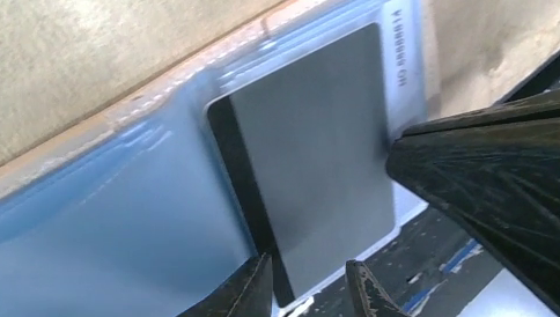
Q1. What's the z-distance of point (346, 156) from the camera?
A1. 0.154m

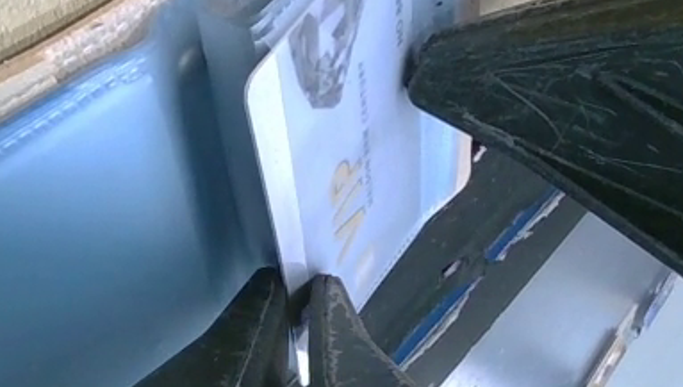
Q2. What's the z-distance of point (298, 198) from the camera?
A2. 0.135m

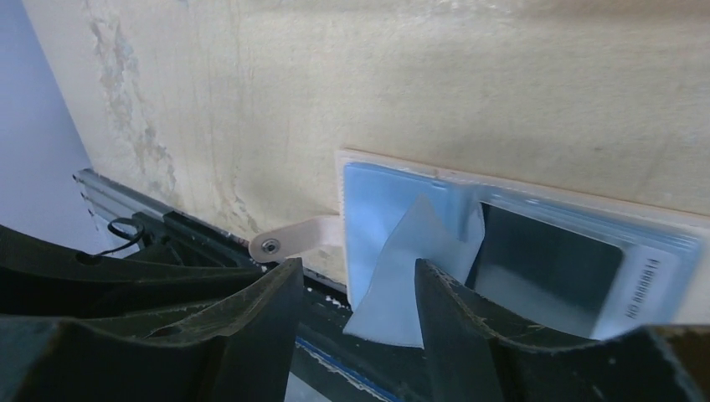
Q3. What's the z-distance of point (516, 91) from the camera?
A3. 0.128m

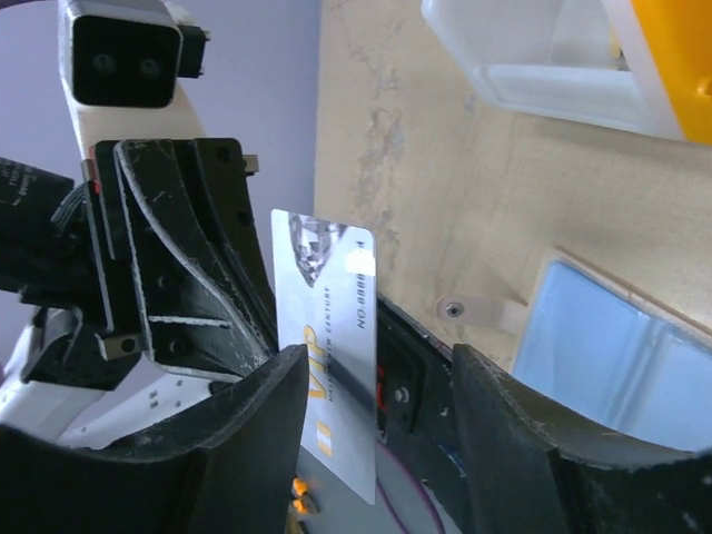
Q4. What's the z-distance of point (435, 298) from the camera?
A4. 0.384m

